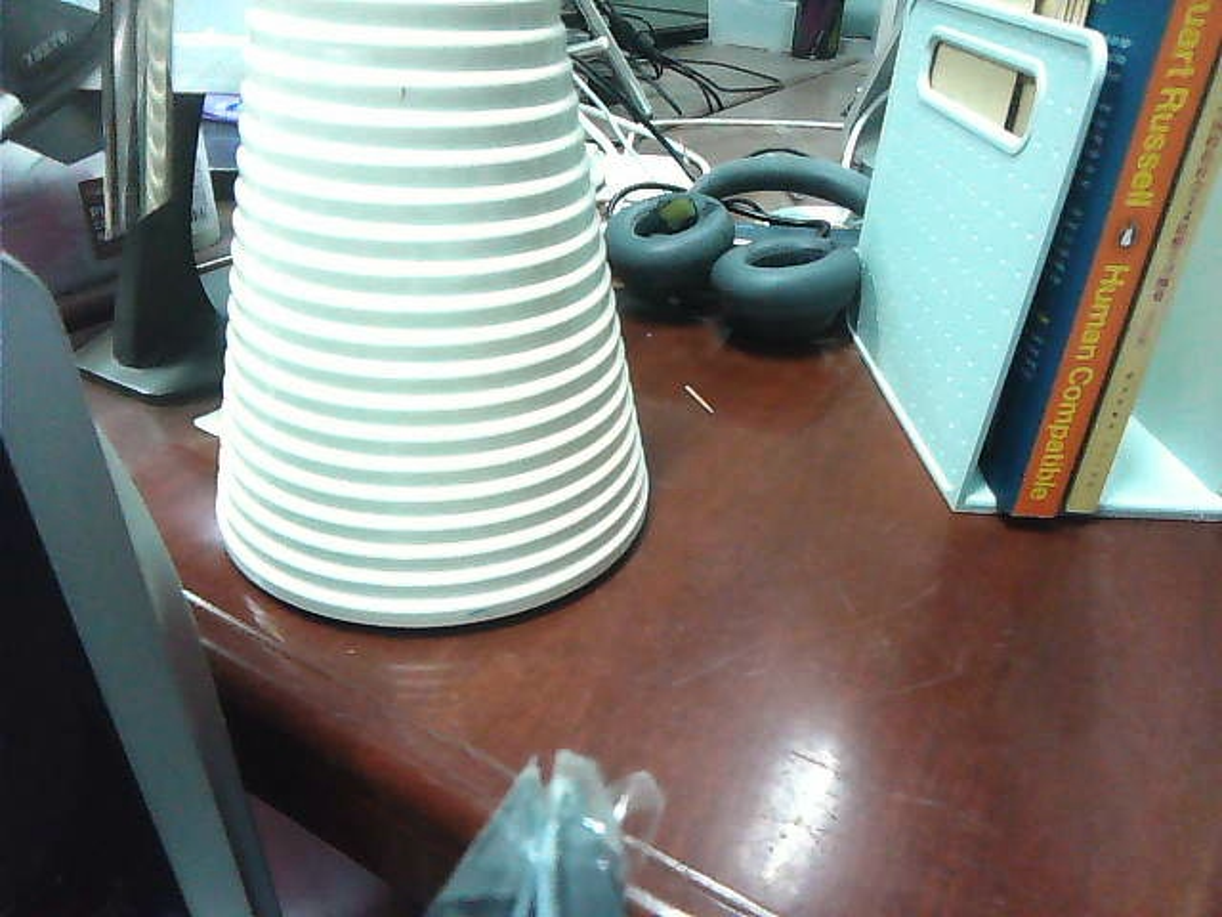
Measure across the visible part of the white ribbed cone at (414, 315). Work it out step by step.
Real size: about 13.0 cm
Opposite edges: (228, 315), (615, 315)
Apparent size = 615 - 228 = 387 px
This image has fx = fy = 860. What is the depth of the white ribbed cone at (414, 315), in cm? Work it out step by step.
Depth = focal length * real size / apparent size = 860 * 13.0 / 387 = 28.9 cm
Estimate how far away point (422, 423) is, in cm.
27.5
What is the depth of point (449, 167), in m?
0.251
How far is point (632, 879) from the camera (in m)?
0.225
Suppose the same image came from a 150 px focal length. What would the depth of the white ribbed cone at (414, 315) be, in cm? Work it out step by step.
Depth = focal length * real size / apparent size = 150 * 13.0 / 387 = 5.0 cm
